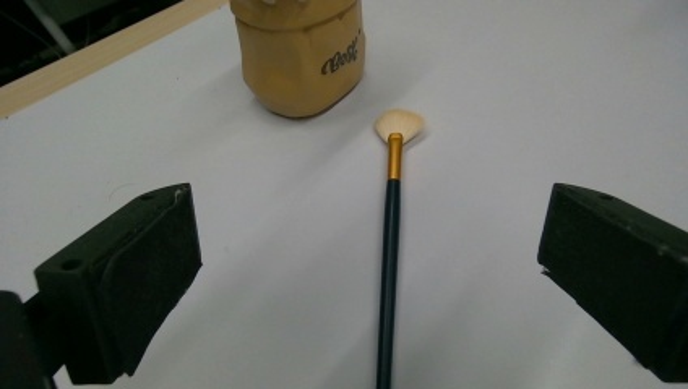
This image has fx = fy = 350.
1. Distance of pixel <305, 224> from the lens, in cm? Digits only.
17.5
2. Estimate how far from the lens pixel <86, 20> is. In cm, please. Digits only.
136.1
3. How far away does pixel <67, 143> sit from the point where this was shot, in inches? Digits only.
9.0
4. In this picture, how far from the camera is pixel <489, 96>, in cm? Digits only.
22.4
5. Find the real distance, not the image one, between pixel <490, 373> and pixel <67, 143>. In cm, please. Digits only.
27.4
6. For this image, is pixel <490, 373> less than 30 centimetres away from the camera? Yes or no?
Yes.
